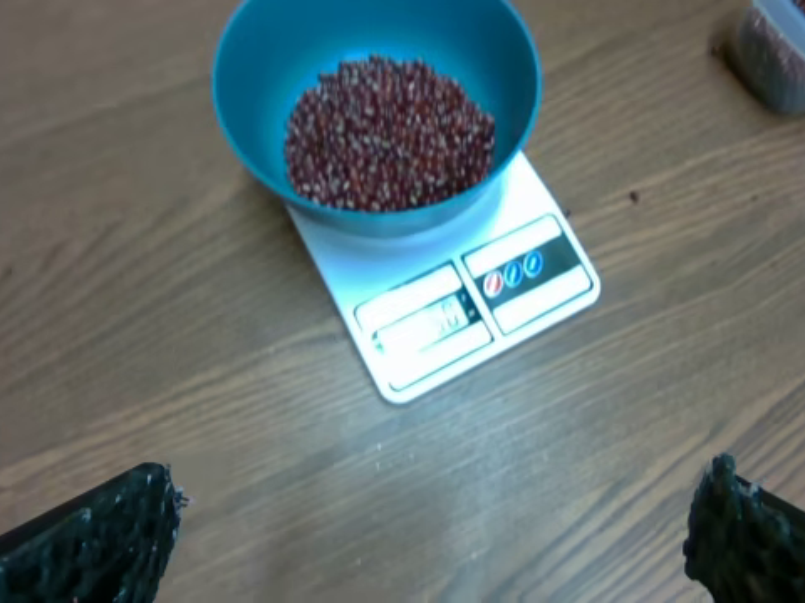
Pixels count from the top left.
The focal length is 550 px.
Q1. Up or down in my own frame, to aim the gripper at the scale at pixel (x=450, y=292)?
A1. down

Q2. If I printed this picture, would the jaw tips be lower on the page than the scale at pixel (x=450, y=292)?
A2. yes

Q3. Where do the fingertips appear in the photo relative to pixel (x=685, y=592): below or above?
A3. above

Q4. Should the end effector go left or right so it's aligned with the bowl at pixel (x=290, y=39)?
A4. left

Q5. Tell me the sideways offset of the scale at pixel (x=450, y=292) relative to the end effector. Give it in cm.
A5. right by 0.4 cm

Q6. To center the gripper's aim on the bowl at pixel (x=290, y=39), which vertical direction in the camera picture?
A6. up

